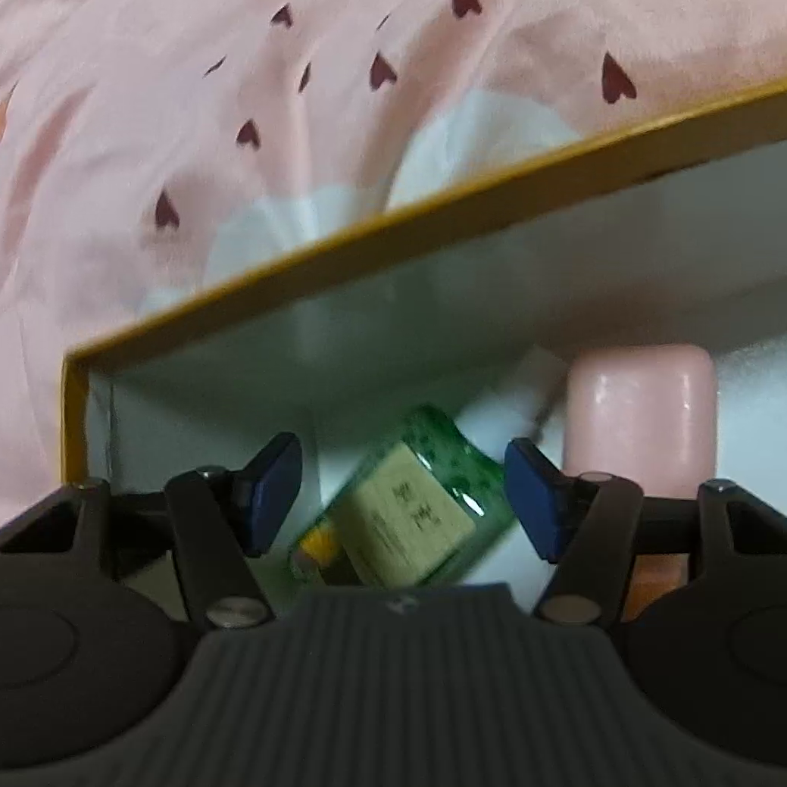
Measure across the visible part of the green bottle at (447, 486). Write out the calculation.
True span ~ 4.6 cm
Opposite edges: (392, 435), (500, 535)
Apparent span = sqrt((500 - 392)**2 + (535 - 435)**2) = 147 px
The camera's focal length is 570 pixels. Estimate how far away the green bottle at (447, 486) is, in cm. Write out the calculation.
Distance = focal length * true span / apparent span = 570 * 4.6 / 147 = 17.8 cm
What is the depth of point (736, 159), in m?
0.082
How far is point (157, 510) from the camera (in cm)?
8.5
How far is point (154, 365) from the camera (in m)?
0.139
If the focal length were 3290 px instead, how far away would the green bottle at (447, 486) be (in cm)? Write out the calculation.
Distance = focal length * true span / apparent span = 3290 * 4.6 / 147 = 103.0 cm
